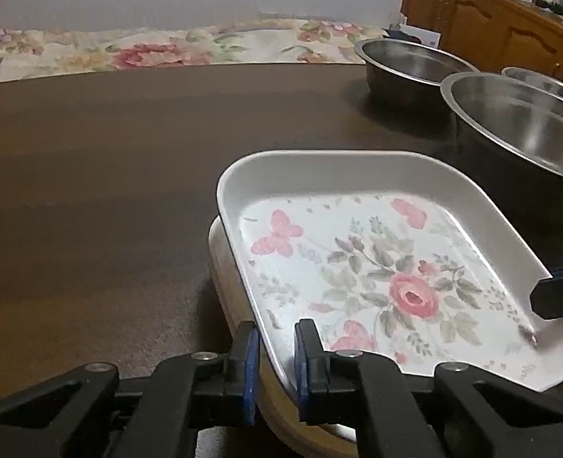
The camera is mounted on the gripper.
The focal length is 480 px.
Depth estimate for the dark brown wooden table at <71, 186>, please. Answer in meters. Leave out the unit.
0.288
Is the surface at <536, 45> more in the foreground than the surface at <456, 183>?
No
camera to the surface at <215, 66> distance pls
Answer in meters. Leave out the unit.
0.471
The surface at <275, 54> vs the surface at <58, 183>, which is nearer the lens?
surface at <58, 183>
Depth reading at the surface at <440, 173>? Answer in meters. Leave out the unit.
0.261
